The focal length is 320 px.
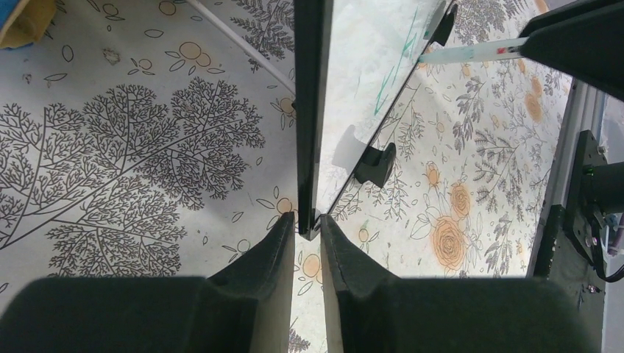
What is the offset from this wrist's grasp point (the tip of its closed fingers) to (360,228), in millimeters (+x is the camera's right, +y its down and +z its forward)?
(32, 12, 52)

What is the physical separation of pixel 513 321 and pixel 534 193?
0.385 metres

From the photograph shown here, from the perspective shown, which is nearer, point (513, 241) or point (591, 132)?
point (513, 241)

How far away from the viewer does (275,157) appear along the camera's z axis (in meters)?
0.178

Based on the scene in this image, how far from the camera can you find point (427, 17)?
16.8cm

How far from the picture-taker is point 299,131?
3.04 inches

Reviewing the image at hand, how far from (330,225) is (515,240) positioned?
0.264 m

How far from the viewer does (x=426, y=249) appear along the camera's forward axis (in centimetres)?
23.1

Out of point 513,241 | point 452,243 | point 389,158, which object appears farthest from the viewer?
point 513,241

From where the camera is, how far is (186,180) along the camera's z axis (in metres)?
0.150

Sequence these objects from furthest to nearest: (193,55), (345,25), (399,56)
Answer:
(193,55), (399,56), (345,25)

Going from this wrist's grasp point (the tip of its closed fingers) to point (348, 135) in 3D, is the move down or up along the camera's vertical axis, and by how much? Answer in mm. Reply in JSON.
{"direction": "up", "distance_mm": 35}

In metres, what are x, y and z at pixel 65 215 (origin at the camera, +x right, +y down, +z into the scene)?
(-0.097, 0.014, 0.122)

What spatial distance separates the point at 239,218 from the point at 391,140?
0.130 m

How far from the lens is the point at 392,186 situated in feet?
0.737

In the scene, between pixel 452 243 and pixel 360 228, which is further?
pixel 452 243

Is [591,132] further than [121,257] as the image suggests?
Yes

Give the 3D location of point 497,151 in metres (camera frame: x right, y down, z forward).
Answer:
(0.187, -0.029, 0.319)

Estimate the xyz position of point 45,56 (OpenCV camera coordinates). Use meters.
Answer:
(-0.110, -0.051, 0.129)

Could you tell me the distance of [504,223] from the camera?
0.298m

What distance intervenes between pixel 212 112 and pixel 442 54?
136mm

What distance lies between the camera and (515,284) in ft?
0.109

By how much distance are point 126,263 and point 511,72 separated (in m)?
0.432

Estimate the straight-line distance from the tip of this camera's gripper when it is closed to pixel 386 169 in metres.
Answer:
0.062

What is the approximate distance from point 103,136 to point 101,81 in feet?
0.083

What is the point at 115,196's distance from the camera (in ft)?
0.435

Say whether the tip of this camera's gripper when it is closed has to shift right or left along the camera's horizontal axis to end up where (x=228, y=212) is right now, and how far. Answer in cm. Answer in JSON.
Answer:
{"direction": "left", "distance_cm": 4.0}
